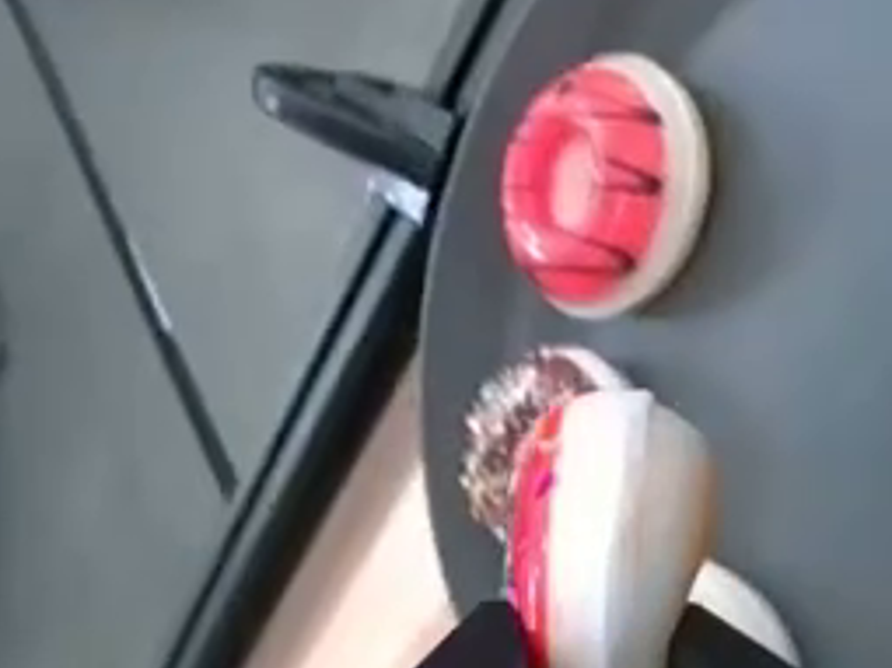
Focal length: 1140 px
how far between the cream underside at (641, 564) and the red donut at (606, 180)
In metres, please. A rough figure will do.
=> 0.13 m
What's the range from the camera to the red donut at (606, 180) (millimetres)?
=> 213 mm
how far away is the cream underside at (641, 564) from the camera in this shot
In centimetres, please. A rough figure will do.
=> 10 cm
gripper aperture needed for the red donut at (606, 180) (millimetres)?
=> 46 mm
